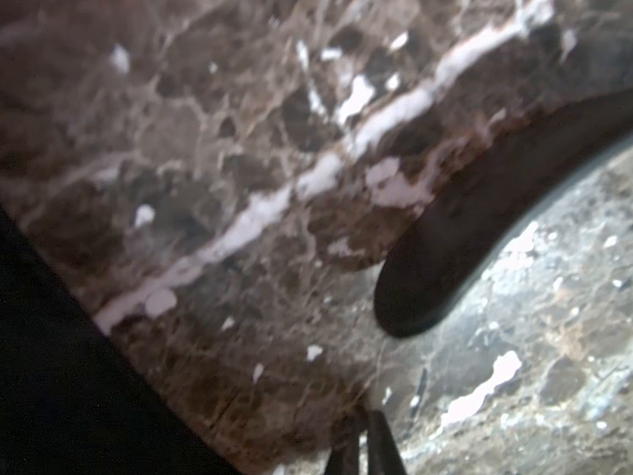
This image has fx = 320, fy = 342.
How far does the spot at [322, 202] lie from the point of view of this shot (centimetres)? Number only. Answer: 8.1
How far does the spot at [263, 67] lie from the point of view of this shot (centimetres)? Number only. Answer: 7.4
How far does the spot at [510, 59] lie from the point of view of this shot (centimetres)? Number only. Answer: 7.2
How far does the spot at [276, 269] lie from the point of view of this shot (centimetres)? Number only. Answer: 8.5
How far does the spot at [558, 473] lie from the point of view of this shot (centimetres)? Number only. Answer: 10.3
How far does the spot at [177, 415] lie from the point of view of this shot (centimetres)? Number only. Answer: 9.5
